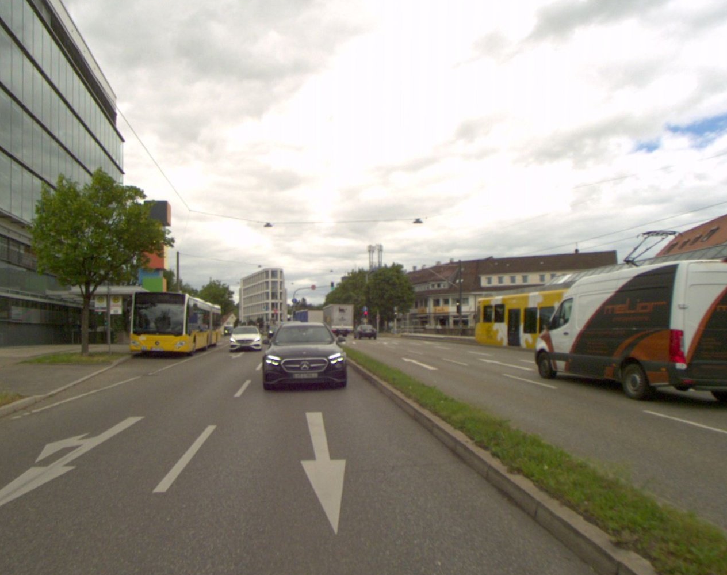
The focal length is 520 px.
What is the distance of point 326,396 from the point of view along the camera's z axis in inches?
435

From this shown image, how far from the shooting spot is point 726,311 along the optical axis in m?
8.63

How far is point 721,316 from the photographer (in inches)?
341

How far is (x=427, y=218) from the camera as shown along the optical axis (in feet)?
101

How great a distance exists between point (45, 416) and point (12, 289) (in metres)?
22.2

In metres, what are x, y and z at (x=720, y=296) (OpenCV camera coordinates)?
(5.41, 0.18, 8.76)

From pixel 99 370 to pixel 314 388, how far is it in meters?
9.93

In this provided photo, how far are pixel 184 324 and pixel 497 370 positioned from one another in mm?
14307

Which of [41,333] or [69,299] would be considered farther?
[69,299]

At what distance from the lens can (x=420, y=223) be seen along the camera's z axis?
3098 centimetres

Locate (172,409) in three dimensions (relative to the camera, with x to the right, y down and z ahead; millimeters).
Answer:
(-3786, 2387, 9758)

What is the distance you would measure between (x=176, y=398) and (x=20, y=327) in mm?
22246

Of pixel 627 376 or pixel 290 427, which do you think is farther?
pixel 627 376

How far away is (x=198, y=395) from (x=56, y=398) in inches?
123

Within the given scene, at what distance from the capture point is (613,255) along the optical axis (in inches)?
3283

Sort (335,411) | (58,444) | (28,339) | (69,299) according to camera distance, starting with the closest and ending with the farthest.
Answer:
(58,444)
(335,411)
(28,339)
(69,299)

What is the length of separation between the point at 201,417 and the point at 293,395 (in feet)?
9.14

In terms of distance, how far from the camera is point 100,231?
794 inches

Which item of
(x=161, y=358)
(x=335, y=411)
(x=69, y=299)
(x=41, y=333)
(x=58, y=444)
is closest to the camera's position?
(x=58, y=444)

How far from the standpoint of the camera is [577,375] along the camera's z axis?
41.6 feet

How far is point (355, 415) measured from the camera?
8.90 meters

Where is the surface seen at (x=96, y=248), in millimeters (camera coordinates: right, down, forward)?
(-9919, -1424, 18440)

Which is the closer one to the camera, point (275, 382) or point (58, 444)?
point (58, 444)
